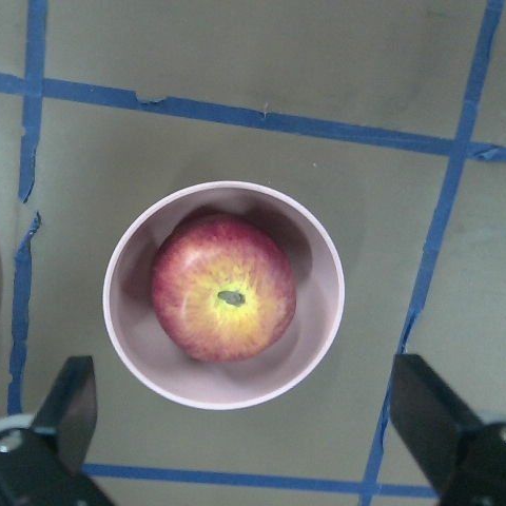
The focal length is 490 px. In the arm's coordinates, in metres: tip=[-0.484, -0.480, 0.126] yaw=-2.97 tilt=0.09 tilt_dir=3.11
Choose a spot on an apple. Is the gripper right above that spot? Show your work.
Apple: at (224, 285)
Spot straight below the gripper: (220, 300)
Offset right in the picture ≈ 0.001 m
Offset up in the picture ≈ 0.008 m
Picture right, in the arm's axes = (cos(yaw), sin(yaw)) = (cos(-2.97), sin(-2.97)) = (-0.985, -0.171)
Picture up, in the arm's axes = (-sin(yaw), cos(yaw)) = (0.171, -0.985)
Move = offset right × picture right + offset up × picture up = 0.001 × (-0.985, -0.171) + 0.008 × (0.171, -0.985) = (0.000, -0.008) m
Target = tip + move = (-0.484, -0.480) + (0.000, -0.008) = (-0.484, -0.488) m
Distance to move = √(0.000² + (-0.008)²) = 0.008 m
Lined up (within 0.02 m)? 0.008 < 0.02, so yes
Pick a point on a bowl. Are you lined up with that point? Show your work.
Bowl: at (208, 385)
Spot straight below the gripper: (220, 300)
Offset right in the picture ≈ -0.005 m
Offset up in the picture ≈ -0.056 m
Picture right, in the arm's axes = (cos(yaw), sin(yaw)) = (cos(-2.97), sin(-2.97)) = (-0.985, -0.171)
Picture up, in the arm's axes = (-sin(yaw), cos(yaw)) = (0.171, -0.985)
Move = offset right × picture right + offset up × picture up = -0.005 × (-0.985, -0.171) + (-0.056) × (0.171, -0.985) = (-0.005, 0.056) m
Target = tip + move = (-0.484, -0.480) + (-0.005, 0.056) = (-0.489, -0.424) m
Distance to move = √((-0.005)² + 0.056²) = 0.056 m
Lined up (within 0.02 m)? 0.056 ≥ 0.02, so no
